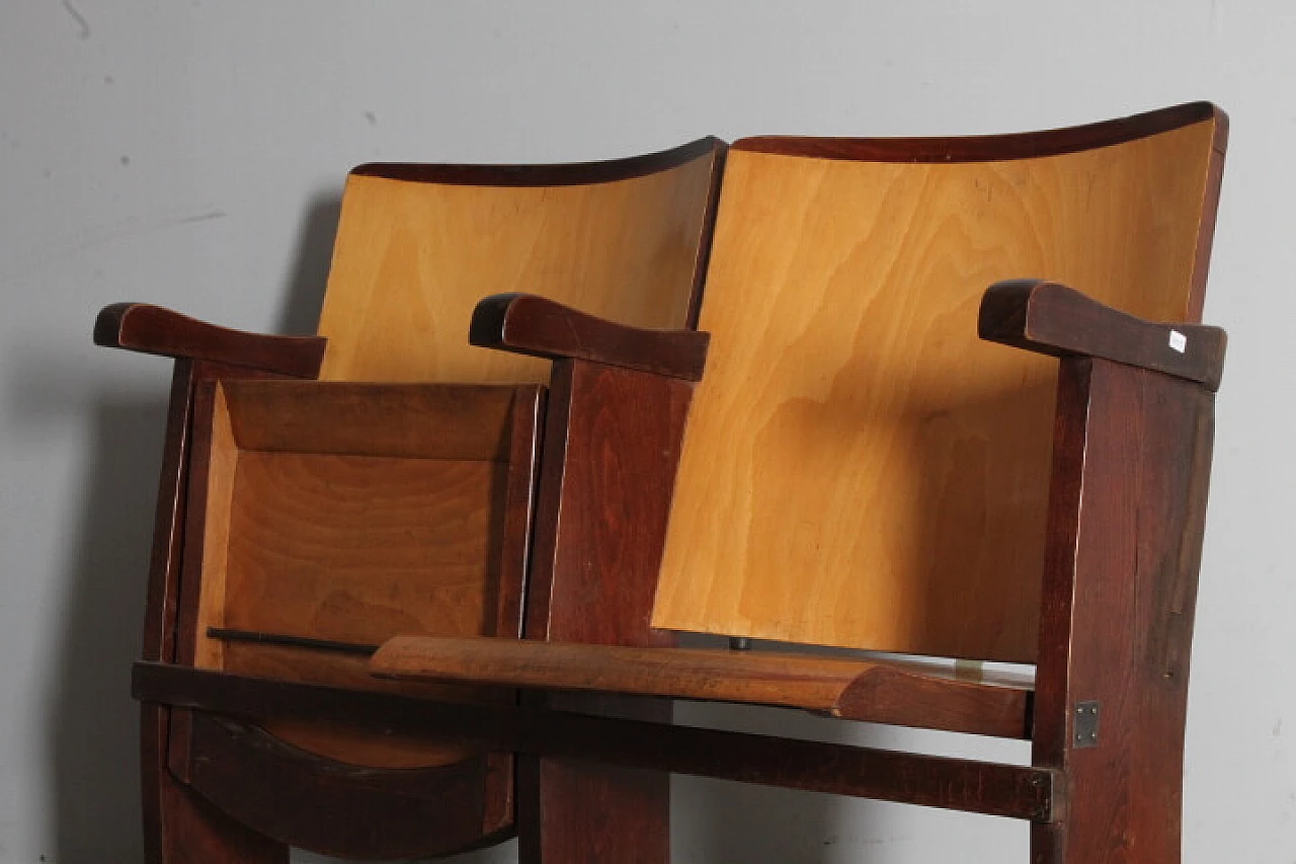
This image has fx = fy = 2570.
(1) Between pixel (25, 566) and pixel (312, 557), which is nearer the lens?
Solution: Pixel (312, 557).
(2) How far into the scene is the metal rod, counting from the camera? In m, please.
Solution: 3.02 m.
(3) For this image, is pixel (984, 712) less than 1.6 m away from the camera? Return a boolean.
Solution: False
